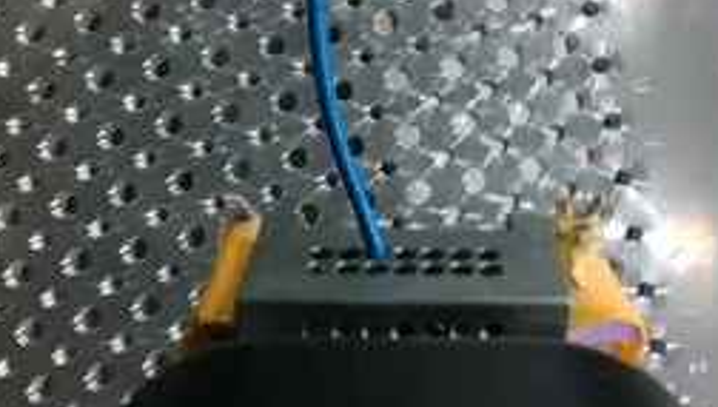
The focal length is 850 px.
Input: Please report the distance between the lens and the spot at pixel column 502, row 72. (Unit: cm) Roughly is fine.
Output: Approximately 29 cm.
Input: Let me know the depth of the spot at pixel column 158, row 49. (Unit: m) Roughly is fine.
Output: It's about 0.30 m away.
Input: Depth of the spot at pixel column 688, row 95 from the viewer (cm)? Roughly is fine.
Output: Around 29 cm.
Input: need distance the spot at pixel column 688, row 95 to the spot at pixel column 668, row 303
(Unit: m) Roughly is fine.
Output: ~0.07 m
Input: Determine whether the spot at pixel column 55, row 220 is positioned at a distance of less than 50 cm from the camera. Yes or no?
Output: yes
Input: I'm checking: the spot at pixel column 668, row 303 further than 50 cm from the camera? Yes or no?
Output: no
